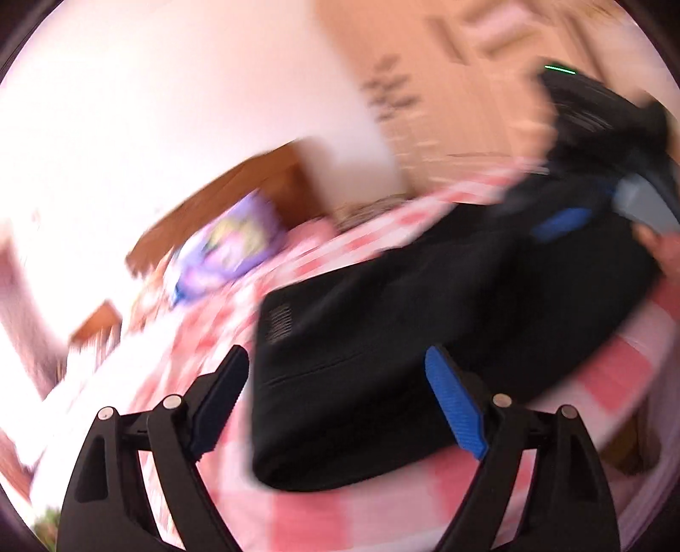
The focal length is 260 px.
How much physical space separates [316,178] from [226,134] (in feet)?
2.532

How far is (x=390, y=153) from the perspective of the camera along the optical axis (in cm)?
173.6

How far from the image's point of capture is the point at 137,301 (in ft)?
4.428

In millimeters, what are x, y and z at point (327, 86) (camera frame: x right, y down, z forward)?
(-86, -1390, 1512)

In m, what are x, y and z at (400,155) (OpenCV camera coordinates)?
(0.424, -0.868, 1.643)

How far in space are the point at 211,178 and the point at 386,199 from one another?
131.5 cm

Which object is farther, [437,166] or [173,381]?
[437,166]

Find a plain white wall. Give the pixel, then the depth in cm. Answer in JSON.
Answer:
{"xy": [171, 106], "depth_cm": 143.2}

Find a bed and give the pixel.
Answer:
(349, 510)

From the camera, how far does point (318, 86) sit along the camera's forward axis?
1.505m

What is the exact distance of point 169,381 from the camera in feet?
1.151

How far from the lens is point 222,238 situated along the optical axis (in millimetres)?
1202

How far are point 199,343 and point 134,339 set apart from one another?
1232mm

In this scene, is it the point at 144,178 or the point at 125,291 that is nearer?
the point at 144,178

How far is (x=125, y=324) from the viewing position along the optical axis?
132.8cm

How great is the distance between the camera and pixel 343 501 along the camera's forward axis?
0.116 metres

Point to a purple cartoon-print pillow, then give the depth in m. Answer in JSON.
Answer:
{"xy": [226, 250], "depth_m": 1.192}

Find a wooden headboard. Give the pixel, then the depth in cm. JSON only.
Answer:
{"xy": [222, 203], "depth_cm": 167.0}

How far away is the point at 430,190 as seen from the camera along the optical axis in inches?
57.82

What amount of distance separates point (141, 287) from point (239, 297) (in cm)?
140.8

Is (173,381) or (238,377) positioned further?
(173,381)
